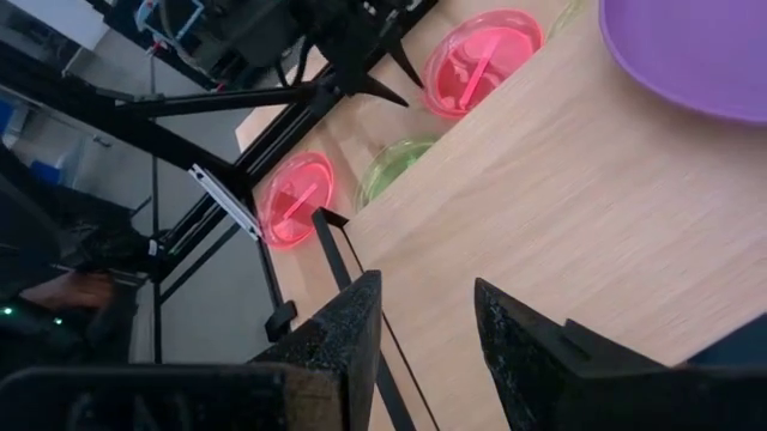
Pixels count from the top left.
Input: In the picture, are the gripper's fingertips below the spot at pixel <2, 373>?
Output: no
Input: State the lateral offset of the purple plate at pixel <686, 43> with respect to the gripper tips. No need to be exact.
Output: 15 cm right
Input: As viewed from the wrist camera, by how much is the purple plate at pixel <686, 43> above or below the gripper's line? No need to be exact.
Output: 7 cm up
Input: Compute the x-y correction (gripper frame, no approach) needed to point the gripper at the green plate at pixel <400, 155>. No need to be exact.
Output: 1 cm right, then 4 cm down
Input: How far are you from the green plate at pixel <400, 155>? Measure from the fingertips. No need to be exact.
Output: approximately 40 cm
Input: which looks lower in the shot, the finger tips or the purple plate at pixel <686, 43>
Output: the finger tips
